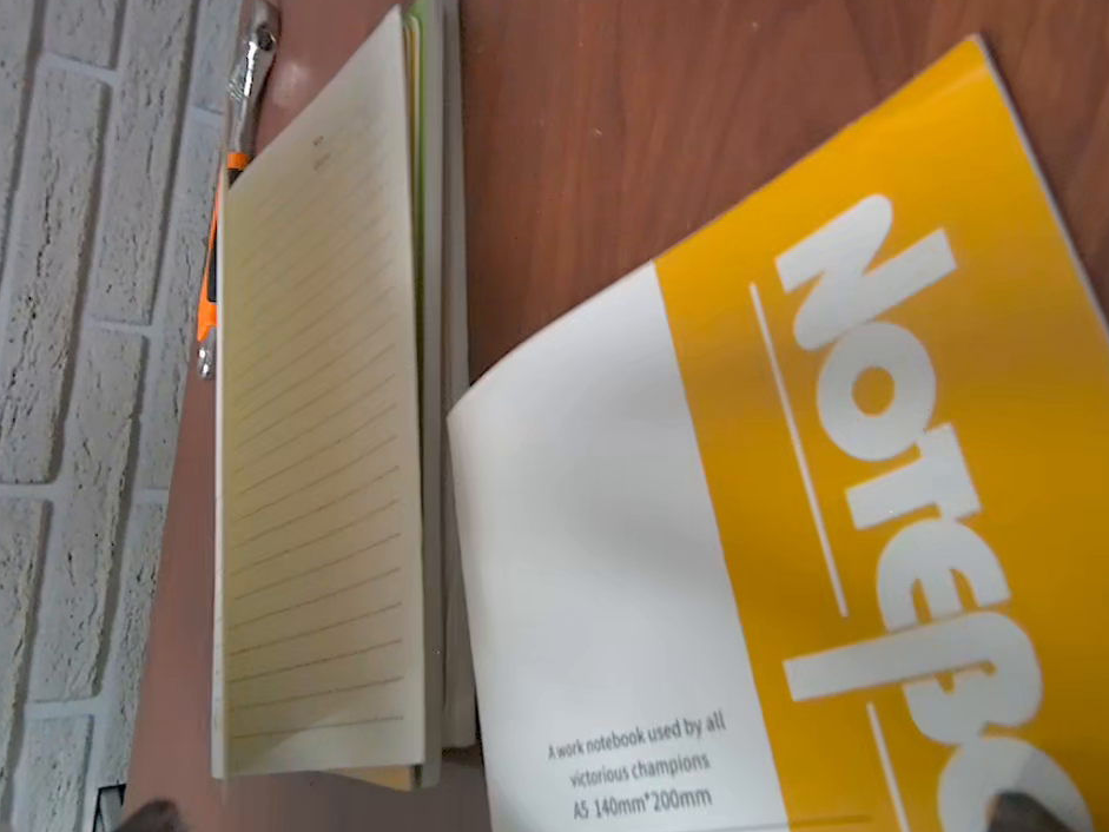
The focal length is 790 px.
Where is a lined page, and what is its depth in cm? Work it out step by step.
Position in the image: (319, 568)
Edges: (320, 94), (320, 768)
Size in pixels = 768 - 94 = 674 px
Actual size ≈ 19.8 cm
Distance = focal length * actual size / size in pixels = 790 * 19.8 / 674 = 23.2 cm
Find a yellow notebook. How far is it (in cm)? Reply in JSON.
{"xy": [846, 598], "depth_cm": 11.7}
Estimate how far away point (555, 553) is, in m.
0.172
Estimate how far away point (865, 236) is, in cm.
12.3
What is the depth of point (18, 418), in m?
0.538
